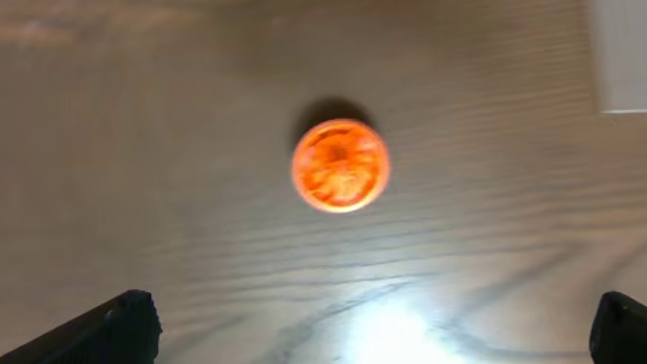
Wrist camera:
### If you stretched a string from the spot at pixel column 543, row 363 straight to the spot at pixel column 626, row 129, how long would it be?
16.4 centimeters

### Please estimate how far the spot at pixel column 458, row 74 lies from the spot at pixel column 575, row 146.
9.0 centimeters

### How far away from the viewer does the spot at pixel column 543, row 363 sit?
29.8 centimeters

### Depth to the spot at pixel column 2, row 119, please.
28.5 centimeters

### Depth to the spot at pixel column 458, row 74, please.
27.7 centimeters

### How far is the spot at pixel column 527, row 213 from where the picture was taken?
28.7 centimeters

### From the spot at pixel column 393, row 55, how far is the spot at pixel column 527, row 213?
13.3 centimeters

